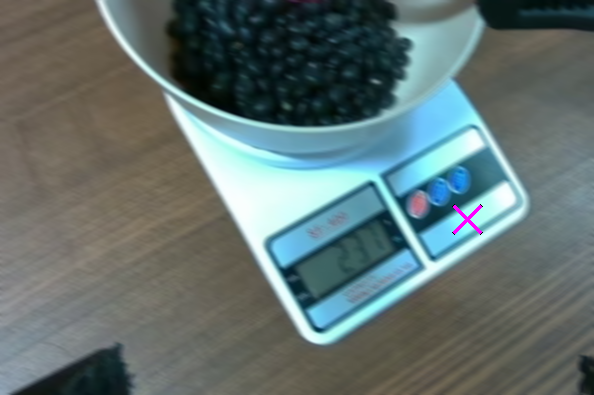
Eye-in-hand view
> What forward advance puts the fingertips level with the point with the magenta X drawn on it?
approximately 17.7 centimeters
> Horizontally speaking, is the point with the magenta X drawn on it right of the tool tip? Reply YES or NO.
YES
